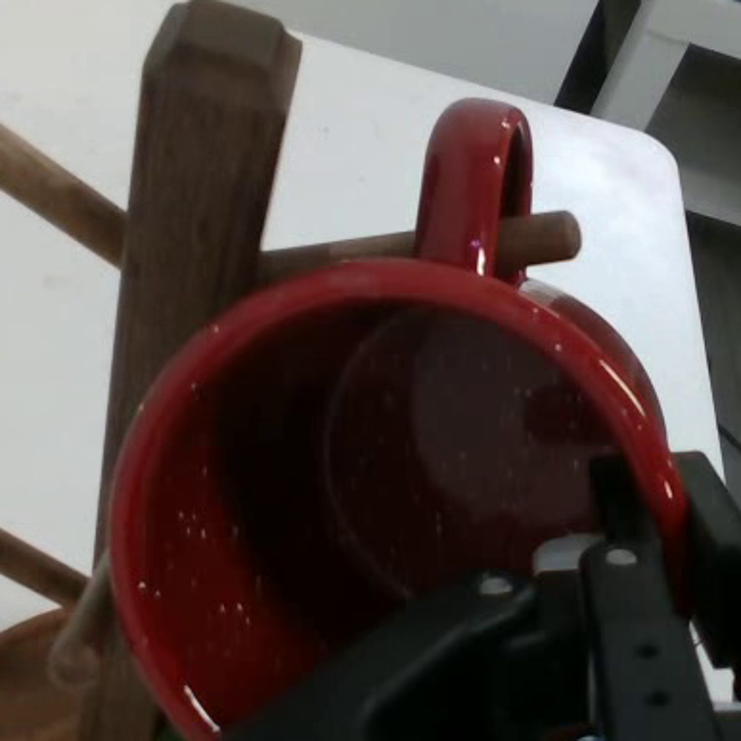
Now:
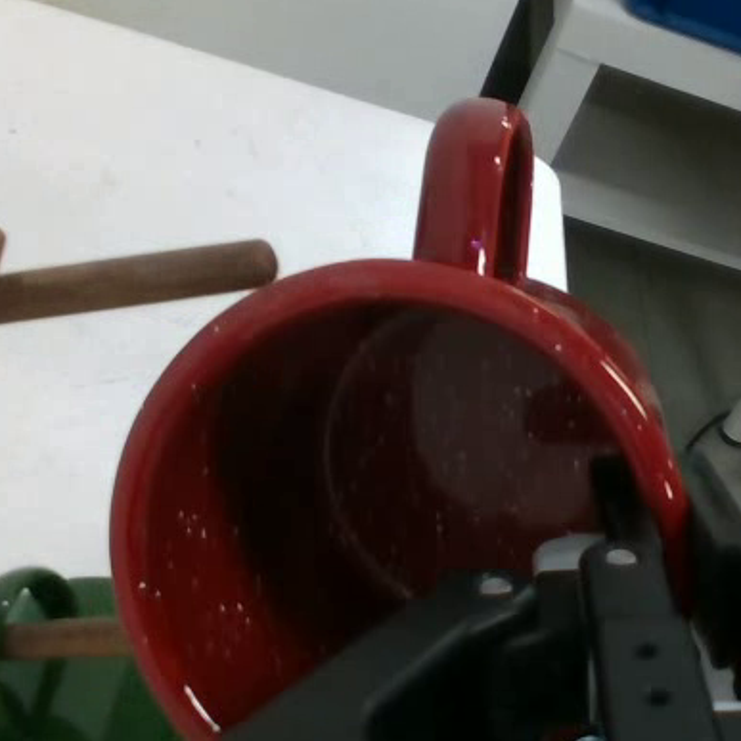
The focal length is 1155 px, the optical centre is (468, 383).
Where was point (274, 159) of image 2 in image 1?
[400, 144]
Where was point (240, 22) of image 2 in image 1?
[333, 12]
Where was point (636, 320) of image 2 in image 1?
[716, 305]
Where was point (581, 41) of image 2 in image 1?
[670, 21]
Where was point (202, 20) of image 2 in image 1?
[295, 11]
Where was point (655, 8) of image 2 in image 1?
out of view
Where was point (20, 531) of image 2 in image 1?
hidden
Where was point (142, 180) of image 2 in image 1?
hidden
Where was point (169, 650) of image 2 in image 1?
on the gripper
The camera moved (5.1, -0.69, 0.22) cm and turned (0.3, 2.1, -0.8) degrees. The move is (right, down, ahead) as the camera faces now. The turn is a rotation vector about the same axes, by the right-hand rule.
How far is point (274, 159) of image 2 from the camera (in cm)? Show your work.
In image 1: (400, 144)
Lens distortion: small
Without the rotation = (400, 144) rotated by (-0.3, -2.1, 0.8) degrees = (361, 148)
Parallax in x = 361 - 274 = 87 px
Pixels from centre = 361 - 468 = -107 px
Depth = (focal length × move right - pixels from centre × move ahead) / parallax = (1155 × 5.1 - (-107) × 0.22) / 87 = (5890.5 - (-23.54)) / 87 = 5914.04 / 87 = 68.0 cm
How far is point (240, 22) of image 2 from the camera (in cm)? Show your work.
In image 1: (333, 12)
Lens distortion: small
Without the rotation = (333, 12) rotated by (-0.3, -2.1, 0.8) degrees = (295, 15)
Parallax in x = 295 - 240 = 55 px
Pixels from centre = 295 - 468 = -173 px
Depth = (focal length × move right - pixels from centre × move ahead) / parallax = (1155 × 5.1 - (-173) × 0.22) / 55 = (5890.5 - (-38.06)) / 55 = 5928.56 / 55 = 107.8 cm
